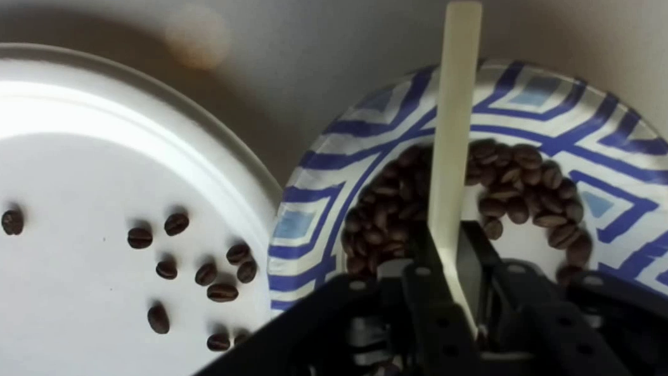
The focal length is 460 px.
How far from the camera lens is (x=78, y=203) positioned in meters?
0.202

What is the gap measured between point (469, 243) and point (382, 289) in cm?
4.0

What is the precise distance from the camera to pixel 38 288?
0.212 m

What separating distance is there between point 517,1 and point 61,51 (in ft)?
0.555

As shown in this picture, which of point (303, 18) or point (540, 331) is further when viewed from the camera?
point (303, 18)

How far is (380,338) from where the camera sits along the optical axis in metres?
0.121

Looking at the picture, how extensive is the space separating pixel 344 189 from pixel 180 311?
0.316ft

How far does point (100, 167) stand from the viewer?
19.7 centimetres

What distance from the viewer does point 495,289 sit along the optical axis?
0.123 m

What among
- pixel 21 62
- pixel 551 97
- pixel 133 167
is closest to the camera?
pixel 551 97

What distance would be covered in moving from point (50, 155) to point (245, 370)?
0.503 ft

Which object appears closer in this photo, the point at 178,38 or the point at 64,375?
the point at 178,38

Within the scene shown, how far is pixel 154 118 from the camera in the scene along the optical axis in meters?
0.177

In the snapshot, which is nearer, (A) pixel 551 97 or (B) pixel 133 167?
(A) pixel 551 97

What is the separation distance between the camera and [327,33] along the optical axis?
181 millimetres

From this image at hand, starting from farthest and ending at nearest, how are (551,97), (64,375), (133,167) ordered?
(64,375) → (133,167) → (551,97)

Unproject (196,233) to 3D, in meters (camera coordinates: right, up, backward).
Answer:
(-0.057, -0.019, -0.197)

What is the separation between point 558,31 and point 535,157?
5.0 centimetres

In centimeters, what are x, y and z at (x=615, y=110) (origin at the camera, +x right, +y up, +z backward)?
(8.7, 2.4, -13.9)

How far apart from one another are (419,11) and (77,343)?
8.09 inches

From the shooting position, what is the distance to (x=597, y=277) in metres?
0.117

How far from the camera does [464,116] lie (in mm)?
141

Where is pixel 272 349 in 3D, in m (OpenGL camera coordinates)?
(-0.013, -0.033, -0.097)
